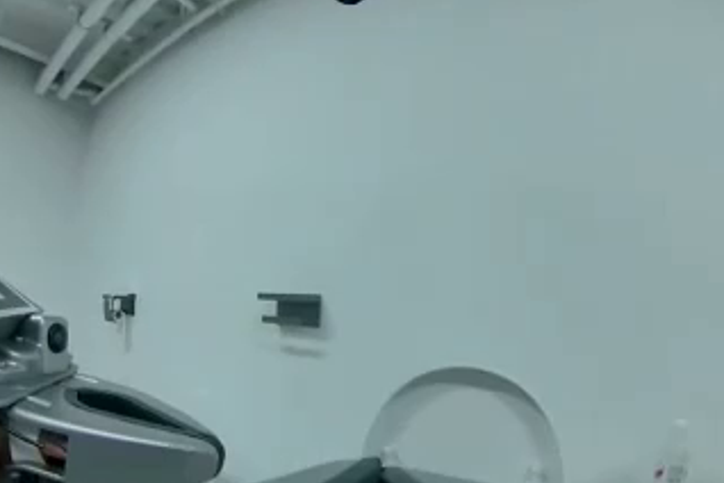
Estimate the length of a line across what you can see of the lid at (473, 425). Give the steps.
True size ≈ 29.8 cm
Opposite edges: (382, 405), (556, 443)
Size in the image = √((556 - 382)² + (443 - 405)²) = 178 px
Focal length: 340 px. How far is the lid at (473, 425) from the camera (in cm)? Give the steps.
Depth = focal length × true size / size in the image = 340 × 29.8 / 178 = 56.9 cm
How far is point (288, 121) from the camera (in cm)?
107.7
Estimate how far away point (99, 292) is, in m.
1.674
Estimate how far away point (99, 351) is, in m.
1.642
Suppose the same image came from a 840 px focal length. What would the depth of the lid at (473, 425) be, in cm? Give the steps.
Depth = focal length × true size / size in the image = 840 × 29.8 / 178 = 140.6 cm
